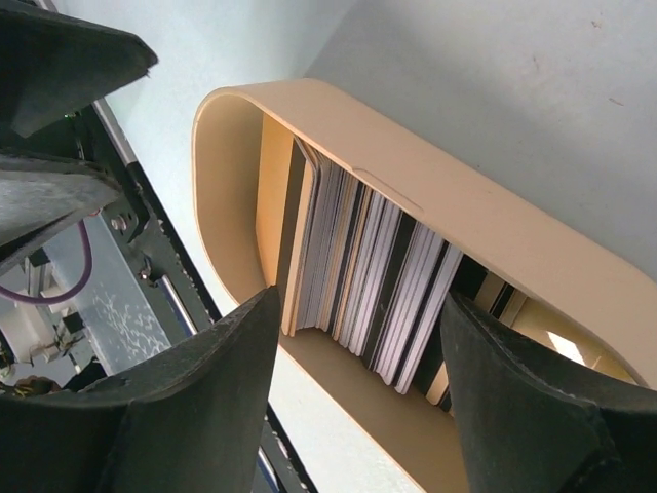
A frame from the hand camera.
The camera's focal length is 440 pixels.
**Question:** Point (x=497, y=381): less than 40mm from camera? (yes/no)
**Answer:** no

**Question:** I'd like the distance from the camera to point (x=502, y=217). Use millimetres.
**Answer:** 116mm

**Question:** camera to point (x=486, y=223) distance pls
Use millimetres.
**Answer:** 112mm

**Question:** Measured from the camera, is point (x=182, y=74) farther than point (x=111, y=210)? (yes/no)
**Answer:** no

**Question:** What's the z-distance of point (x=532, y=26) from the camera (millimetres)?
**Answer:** 113mm

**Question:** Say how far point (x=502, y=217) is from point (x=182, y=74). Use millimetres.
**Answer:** 206mm

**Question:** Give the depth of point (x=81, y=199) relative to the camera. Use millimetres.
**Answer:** 142mm

